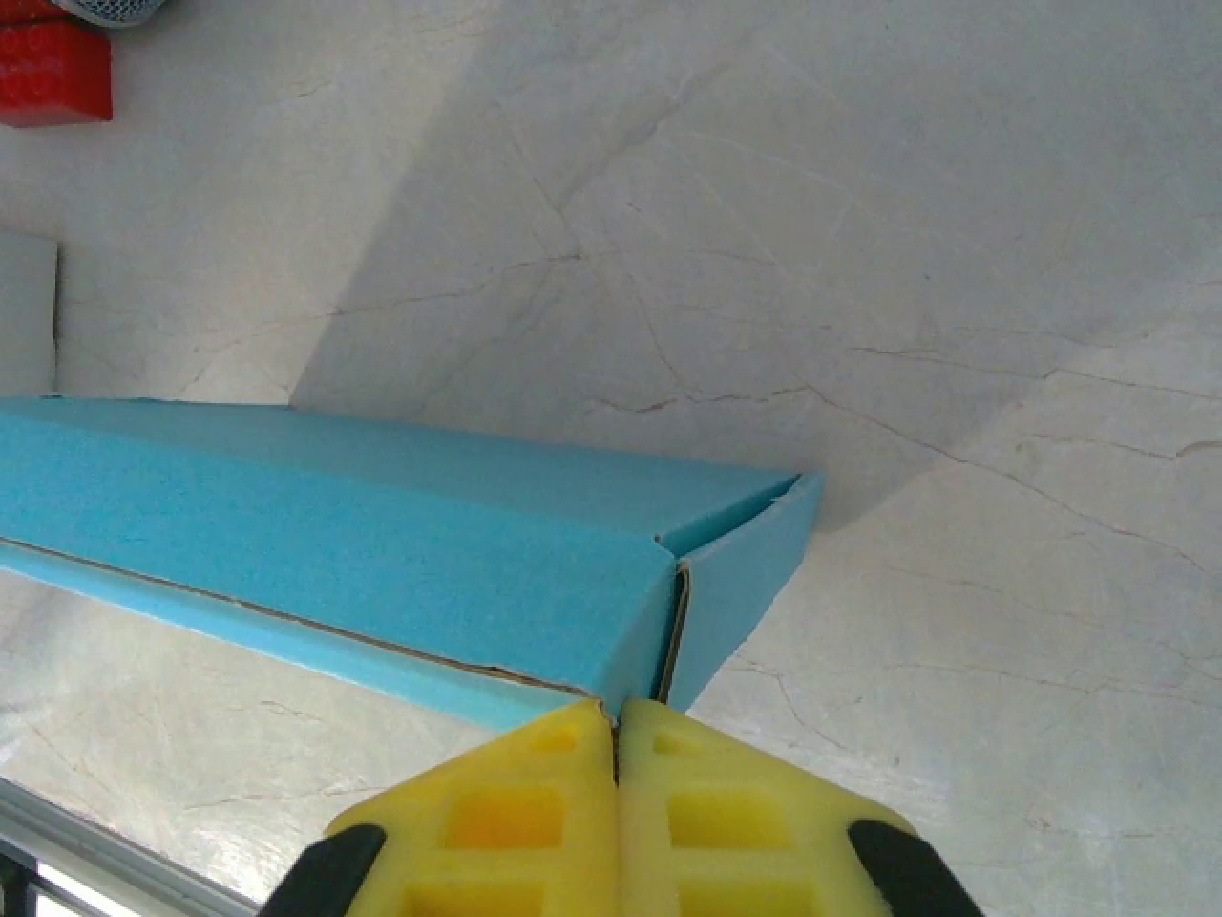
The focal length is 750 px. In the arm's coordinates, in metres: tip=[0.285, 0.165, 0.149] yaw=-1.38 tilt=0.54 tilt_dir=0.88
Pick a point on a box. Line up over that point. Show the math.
Box: pixel (482, 577)
Going straight down, the gripper lands at: (664, 687)
Error right in the picture ≈ -0.023 m
Error up in the picture ≈ 0.018 m
Picture right, in the arm's axes = (cos(yaw), sin(yaw)) = (cos(-1.38), sin(-1.38)) = (0.190, -0.982)
Picture up, in the arm's axes = (-sin(yaw), cos(yaw)) = (0.982, 0.190)
Move = error right · picture right + error up · picture up = -0.023 · (0.190, -0.982) + 0.018 · (0.982, 0.190) = (0.013, 0.026) m
New position = tip + move = (0.285, 0.165) + (0.013, 0.026) = (0.298, 0.191) m
Distance to move = √(0.013² + 0.026²) = 0.029 m
Lined up before moving (within 0.02 m)? 0.029 ≥ 0.02, so no
